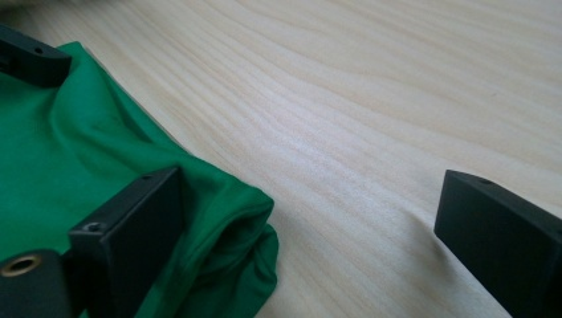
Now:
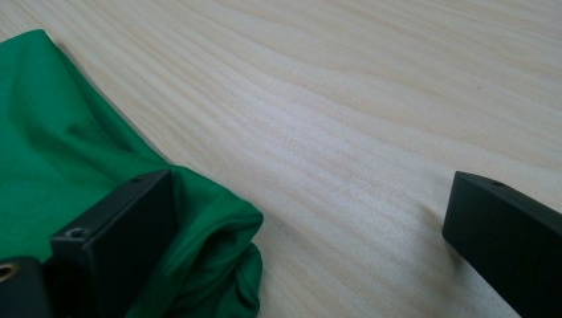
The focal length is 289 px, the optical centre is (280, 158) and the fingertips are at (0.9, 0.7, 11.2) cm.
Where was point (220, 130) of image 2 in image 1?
[247, 124]
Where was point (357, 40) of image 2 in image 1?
[377, 46]
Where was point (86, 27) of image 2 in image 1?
[129, 28]
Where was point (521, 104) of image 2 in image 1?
[535, 111]
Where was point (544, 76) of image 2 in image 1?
[559, 85]
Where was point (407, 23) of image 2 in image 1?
[426, 32]
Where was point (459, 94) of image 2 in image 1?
[474, 100]
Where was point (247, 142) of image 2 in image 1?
[271, 135]
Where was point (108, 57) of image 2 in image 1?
[146, 56]
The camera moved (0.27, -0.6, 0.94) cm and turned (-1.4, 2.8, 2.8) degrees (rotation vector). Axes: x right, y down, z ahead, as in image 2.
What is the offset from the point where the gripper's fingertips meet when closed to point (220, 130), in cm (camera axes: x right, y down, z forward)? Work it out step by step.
Same point in image 1: (247, 124)
Lens distortion: small, but there's too little parallax to triangulate reliably
Estimated depth ≈ 12.3 cm
Right of the camera = (x − centre x) × depth / focal length = (220 − 280) × 12.3 / 289 = -2.6 cm
Down from the camera = (y − centre y) × depth / focal length = (130 − 158) × 12.3 / 289 = -1.2 cm
From the fingertips = (right, down, depth) − fingertips = (-2.6, -1.2, 12.3) − (0.9, 0.7, 11.2) = (-3.5, -1.9, 1.1) cm
Would closing now pinch that exact spot? no
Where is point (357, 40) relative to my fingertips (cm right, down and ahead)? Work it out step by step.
Same point in image 1: (377, 46)
Lens distortion: small
With the camera's turn undone = (377, 46) rotated by (1.4, -2.8, -2.8) degrees = (357, 35)
Disparity in y = 35 − 40 = -5 px, too small to triangulate
Estimated depth ≈ 14.6 cm
Right of the camera = (x − centre x) × depth / focal length = (357 − 280) × 14.6 / 289 = 3.9 cm
Down from the camera = (y − centre y) × depth / focal length = (40 − 158) × 14.6 / 289 = -6.0 cm
From the fingertips = (right, down, depth) − fingertips = (3.9, -6.0, 14.6) − (0.9, 0.7, 11.2) = (3.0, -6.7, 3.4) cm
Would closing now pinch that exact spot? no
